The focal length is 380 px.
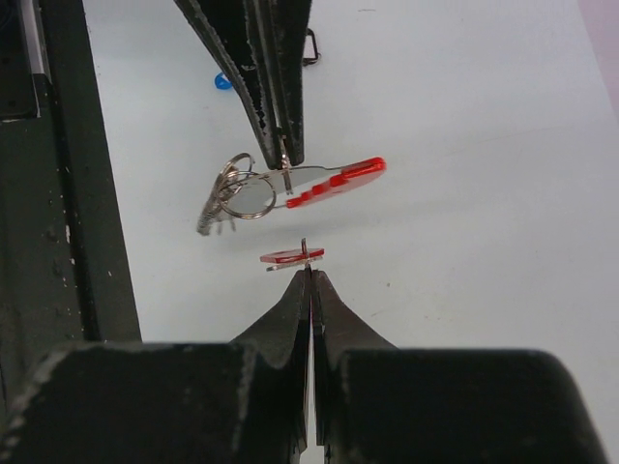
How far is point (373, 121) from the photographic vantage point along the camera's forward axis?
17.32 inches

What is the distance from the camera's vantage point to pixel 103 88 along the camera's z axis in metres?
0.358

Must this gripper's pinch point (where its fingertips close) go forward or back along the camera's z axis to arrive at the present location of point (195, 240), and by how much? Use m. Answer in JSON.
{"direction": "forward", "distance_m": 0.209}

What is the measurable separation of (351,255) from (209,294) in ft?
0.490

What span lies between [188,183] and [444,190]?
11.44 inches

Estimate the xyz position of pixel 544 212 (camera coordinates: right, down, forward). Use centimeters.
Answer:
(30.0, -2.9, 49.0)

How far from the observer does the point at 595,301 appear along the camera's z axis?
0.485m

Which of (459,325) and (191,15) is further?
(459,325)

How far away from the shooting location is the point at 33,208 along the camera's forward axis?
32.0cm

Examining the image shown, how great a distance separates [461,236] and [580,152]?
249mm

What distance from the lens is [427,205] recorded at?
0.441 metres

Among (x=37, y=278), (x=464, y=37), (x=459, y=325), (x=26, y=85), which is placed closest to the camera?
(x=37, y=278)

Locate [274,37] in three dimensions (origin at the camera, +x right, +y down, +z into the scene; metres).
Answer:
(-0.011, -0.055, 0.105)

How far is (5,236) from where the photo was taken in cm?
31.1

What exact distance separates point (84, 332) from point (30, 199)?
0.403ft

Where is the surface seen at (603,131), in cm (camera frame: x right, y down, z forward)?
(42.4, -15.0, 54.9)

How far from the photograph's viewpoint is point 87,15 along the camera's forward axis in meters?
0.365

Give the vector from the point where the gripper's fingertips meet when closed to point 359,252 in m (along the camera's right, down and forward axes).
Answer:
(0.049, 0.003, 0.255)

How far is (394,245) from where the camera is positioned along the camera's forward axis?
1.373 ft

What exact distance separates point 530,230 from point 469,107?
176 mm

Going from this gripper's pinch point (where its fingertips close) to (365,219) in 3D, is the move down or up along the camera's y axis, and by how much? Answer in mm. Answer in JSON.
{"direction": "up", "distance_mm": 33}

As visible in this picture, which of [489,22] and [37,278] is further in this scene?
[489,22]

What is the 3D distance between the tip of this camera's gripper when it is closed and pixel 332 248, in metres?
0.248

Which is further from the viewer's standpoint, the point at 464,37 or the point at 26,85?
the point at 464,37

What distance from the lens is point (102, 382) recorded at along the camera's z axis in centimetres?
3.3

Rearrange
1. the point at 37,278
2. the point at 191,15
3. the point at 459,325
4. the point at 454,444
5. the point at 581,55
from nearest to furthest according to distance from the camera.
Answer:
1. the point at 454,444
2. the point at 191,15
3. the point at 37,278
4. the point at 459,325
5. the point at 581,55

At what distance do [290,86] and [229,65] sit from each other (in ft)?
0.064
